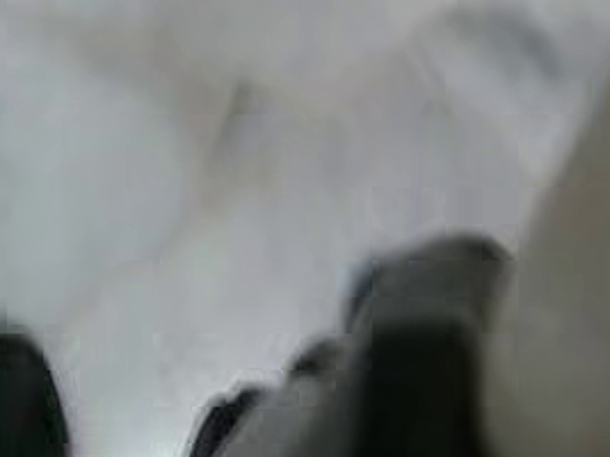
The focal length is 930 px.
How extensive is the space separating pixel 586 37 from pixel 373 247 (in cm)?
20.5

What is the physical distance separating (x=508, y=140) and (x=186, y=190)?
0.226 metres

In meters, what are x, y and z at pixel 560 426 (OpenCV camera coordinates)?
(0.018, 0.014, 0.065)

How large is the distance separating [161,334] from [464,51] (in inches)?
11.39

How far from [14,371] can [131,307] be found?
86mm

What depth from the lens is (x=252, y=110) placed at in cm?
65.0

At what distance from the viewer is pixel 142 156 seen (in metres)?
0.665

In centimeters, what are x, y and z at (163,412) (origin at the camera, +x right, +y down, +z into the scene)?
(-9.8, 12.9, 67.1)

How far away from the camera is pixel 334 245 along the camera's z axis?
2.119 feet

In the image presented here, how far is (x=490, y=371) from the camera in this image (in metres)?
0.070

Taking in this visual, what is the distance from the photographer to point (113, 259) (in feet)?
2.208

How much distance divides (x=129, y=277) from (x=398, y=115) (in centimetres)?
22.0

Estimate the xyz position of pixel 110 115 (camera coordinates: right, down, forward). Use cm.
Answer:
(-13.3, -7.9, 66.8)

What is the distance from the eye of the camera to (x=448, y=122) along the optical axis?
0.625 meters

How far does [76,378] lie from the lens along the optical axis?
2.237 ft

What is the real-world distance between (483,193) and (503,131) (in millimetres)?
45

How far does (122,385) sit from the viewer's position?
2.218 ft

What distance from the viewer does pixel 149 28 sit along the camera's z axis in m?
0.661
